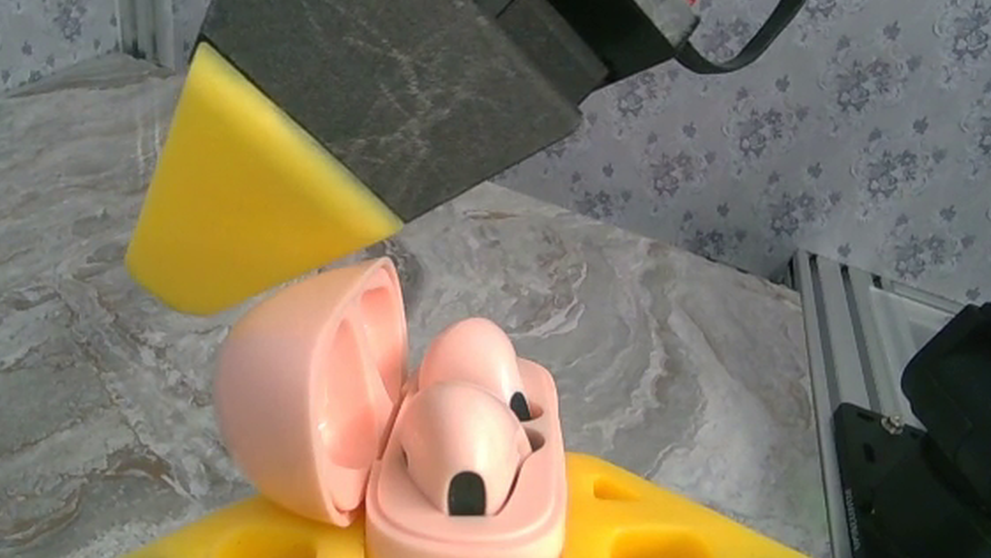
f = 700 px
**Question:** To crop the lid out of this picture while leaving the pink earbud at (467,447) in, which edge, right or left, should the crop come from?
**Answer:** Left.

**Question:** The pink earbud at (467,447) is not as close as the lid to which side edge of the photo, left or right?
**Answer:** Left.

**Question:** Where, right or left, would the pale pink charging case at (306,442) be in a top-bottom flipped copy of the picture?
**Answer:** Left.

